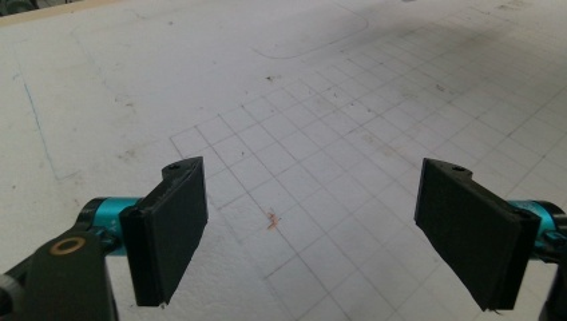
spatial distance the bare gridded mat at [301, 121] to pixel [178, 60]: 5.5 inches
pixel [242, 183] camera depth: 6.9 inches
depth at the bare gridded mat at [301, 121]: 8.5 inches
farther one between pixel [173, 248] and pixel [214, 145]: pixel [214, 145]
